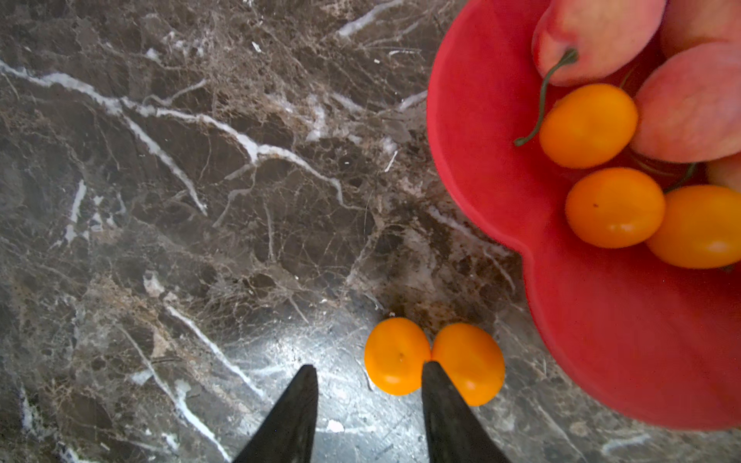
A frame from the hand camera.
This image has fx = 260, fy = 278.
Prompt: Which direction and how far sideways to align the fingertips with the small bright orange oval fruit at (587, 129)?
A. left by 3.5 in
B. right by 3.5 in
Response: B

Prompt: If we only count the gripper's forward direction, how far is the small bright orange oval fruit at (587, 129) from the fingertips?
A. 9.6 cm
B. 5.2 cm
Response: B

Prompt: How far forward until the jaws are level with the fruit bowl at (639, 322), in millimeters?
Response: 18 mm

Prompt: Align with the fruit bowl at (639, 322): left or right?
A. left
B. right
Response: B

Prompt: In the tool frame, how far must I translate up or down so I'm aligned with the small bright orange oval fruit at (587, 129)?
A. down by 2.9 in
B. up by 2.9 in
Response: B

